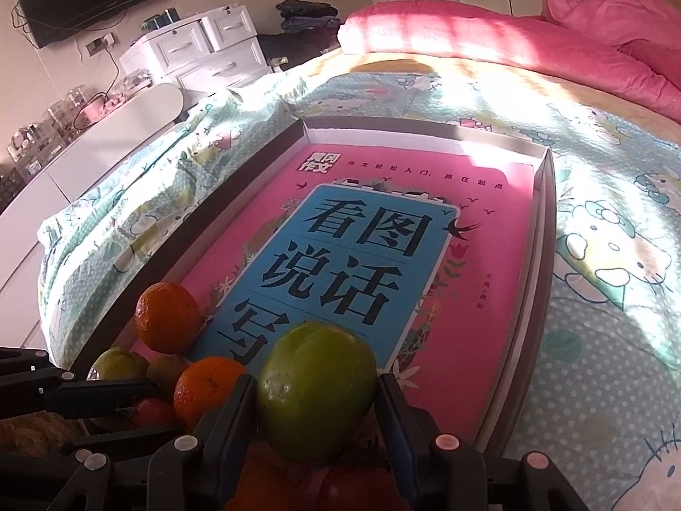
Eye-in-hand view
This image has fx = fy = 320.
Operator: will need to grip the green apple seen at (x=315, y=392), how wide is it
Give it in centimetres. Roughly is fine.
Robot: 4
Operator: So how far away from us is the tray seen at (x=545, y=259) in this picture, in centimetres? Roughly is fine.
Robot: 12
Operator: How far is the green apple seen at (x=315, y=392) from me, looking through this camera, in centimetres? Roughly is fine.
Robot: 10
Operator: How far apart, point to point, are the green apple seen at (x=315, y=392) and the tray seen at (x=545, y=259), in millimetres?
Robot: 121
